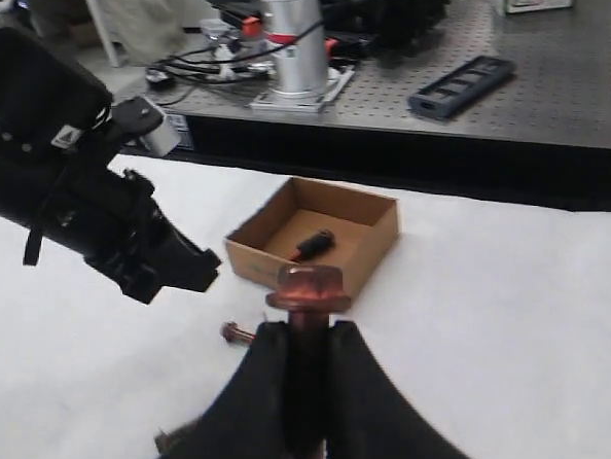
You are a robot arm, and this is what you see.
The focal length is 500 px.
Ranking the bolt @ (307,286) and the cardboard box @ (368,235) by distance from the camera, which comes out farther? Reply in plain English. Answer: The more distant is the cardboard box.
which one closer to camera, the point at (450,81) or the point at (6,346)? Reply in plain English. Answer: Looks like the point at (6,346).
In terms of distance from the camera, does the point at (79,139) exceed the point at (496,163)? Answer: no
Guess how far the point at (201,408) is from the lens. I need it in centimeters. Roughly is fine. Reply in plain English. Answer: Roughly 47 cm from the viewpoint.
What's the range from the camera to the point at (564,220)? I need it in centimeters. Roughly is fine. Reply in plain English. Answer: Around 59 cm.
